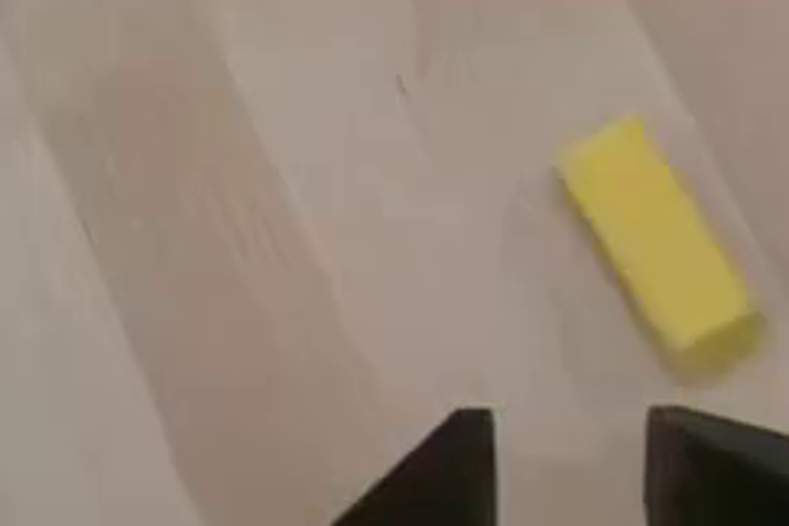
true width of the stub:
2.4 centimeters
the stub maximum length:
6.1 centimeters
